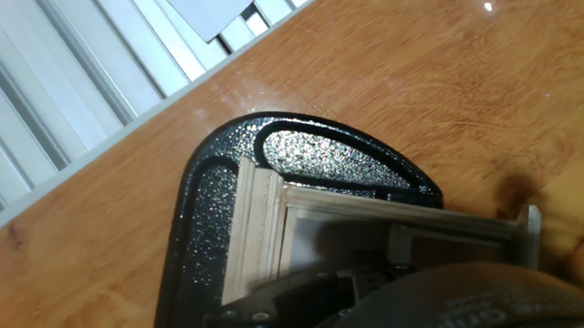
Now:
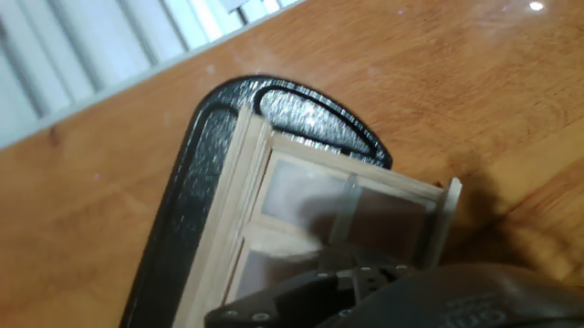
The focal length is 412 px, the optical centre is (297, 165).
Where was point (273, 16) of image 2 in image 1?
[262, 39]
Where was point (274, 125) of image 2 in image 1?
[285, 174]
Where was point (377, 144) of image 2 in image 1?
[419, 177]
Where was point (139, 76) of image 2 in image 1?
[109, 140]
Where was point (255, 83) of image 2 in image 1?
[253, 126]
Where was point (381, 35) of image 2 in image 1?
[396, 40]
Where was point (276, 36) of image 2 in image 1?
[268, 63]
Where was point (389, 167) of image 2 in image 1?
[440, 204]
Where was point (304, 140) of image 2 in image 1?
[326, 188]
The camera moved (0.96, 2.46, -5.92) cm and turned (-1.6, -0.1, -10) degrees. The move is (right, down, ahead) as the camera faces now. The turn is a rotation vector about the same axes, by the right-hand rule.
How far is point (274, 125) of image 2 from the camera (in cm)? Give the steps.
In image 1: (285, 174)
Lens distortion: small
Corrected for the turn = (285, 174) rotated by (1.6, 0.1, 10) degrees = (285, 160)
Shift in y = 160 - 125 = 35 px
Pixels from centre = 160 - 165 = -5 px
Depth = (focal length * move down - pixels from centre * move ahead) / shift = (412 * 2.46 - (-5) * (-5.92)) / 35 = (1013.52 - 29.6) / 35 = 983.92 / 35 = 28.1 cm
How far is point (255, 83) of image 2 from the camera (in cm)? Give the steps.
In image 1: (253, 126)
Lens distortion: small
Corrected for the turn = (253, 126) rotated by (1.6, 0.1, 10) degrees = (262, 107)
Shift in y = 107 - 83 = 24 px
Pixels from centre = 107 - 165 = -58 px
Depth = (focal length * move down - pixels from centre * move ahead) / shift = (412 * 2.46 - (-58) * (-5.92)) / 24 = (1013.52 - 343.36) / 24 = 670.16 / 24 = 27.9 cm
